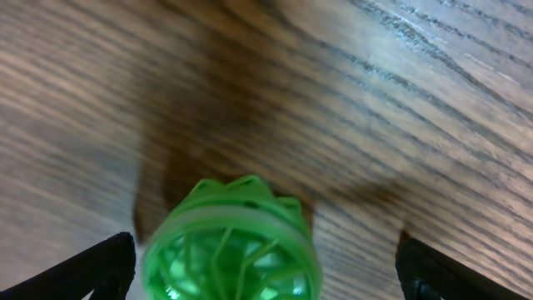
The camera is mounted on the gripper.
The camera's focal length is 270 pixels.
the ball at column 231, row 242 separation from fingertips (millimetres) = 27
